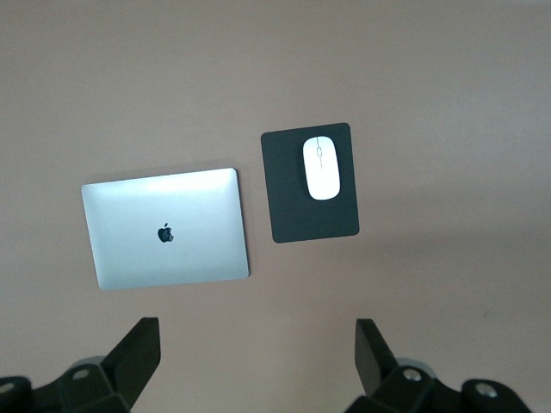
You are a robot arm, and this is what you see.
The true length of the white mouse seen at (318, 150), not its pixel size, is 0.112 meters.
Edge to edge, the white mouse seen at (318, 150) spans 0.057 meters.
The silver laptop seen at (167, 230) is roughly 0.209 meters across.
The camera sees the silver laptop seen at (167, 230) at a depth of 0.639 meters.
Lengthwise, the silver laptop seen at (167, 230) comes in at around 0.303 meters.
